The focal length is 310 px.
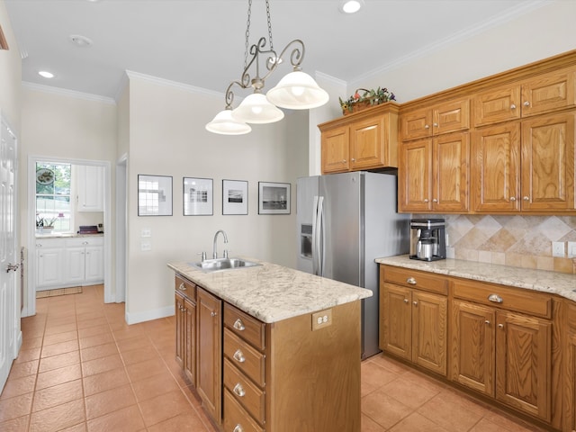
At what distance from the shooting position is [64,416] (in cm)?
219

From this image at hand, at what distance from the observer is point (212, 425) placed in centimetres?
210

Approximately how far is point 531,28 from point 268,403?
3373mm

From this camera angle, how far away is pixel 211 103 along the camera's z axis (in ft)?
14.9

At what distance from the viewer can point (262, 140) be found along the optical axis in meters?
5.03

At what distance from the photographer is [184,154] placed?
4289 mm

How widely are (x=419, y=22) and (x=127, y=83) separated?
343 centimetres

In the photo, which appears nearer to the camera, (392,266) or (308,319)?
(308,319)

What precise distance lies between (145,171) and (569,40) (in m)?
4.32

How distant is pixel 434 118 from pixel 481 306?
64.8 inches

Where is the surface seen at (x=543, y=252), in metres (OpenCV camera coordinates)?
(2.02, 0.29, 2.49)

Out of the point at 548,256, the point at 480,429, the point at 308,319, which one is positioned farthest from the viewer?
the point at 548,256

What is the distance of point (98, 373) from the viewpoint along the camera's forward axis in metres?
2.75

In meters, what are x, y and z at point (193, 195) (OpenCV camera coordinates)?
(-1.31, -0.28, 4.35)

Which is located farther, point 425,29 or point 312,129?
point 312,129

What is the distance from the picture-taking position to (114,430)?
6.72ft

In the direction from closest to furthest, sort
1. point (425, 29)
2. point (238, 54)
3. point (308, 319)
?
point (308, 319)
point (425, 29)
point (238, 54)

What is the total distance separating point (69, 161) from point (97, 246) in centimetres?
202

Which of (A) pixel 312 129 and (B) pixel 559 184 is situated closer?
(B) pixel 559 184

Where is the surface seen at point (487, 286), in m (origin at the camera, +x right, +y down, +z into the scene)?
(1.43, 0.51, 2.25)

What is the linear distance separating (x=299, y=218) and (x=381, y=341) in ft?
5.00

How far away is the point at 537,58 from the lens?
8.29 feet

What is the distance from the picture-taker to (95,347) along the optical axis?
10.7ft
